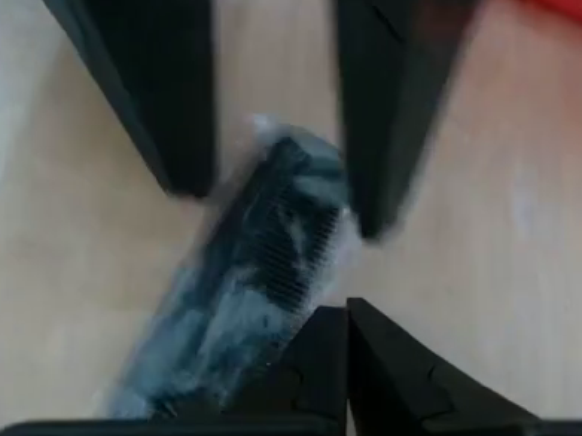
**Question:** Please estimate how far the surface at (x=304, y=405) lies from the surface at (x=463, y=383). Answer in a sentence.
**Answer:** They're about 23 mm apart.

**Question:** Please estimate how far the surface at (x=410, y=378) lies from the surface at (x=499, y=406). Answer in a sentence.
**Answer:** They're about 12 mm apart.

**Question:** Please estimate how far the surface at (x=423, y=368) lies from the surface at (x=311, y=383). Answer in a sentence.
**Answer:** They're about 18 mm apart.

**Question:** please estimate depth for the surface at (x=268, y=389)
Answer in a sentence.
**Answer:** Its depth is about 65 mm.

**Question:** How far away from the viewer does the surface at (x=423, y=368) sit? Answer in a sentence.
**Answer:** It's 71 mm away.

**Question:** What depth would a depth sensor at the camera report for the surface at (x=499, y=406)? Answer in a sentence.
**Answer:** The camera is 60 mm from the surface at (x=499, y=406).

